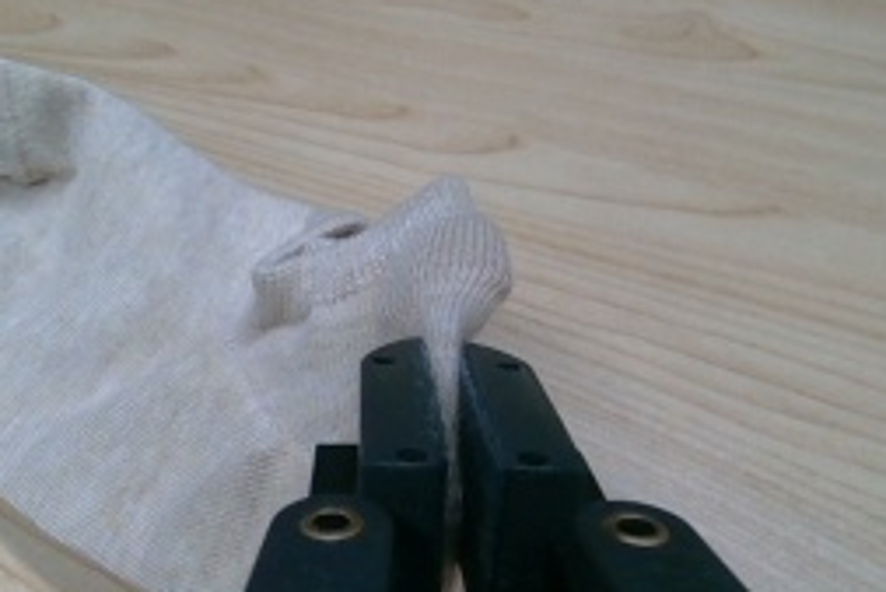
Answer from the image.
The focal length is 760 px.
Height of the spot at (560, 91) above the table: 0.0 cm
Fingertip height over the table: 3.2 cm
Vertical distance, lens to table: 12.8 cm
